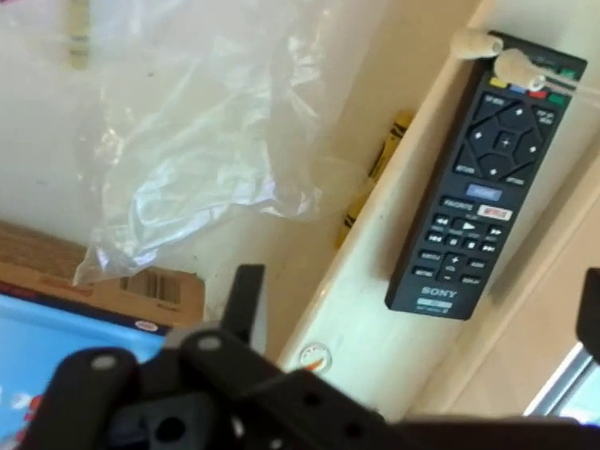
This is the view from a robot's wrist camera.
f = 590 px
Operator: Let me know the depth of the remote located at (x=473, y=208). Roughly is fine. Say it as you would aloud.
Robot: Twenty-six centimetres.
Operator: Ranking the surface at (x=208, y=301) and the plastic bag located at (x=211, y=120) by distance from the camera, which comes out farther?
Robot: The surface at (x=208, y=301).
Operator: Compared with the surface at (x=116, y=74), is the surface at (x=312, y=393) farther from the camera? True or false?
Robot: False.
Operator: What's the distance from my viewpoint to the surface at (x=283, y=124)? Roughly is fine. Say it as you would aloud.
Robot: Twenty-seven centimetres.
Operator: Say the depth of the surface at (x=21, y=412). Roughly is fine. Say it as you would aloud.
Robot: Twenty-nine centimetres.
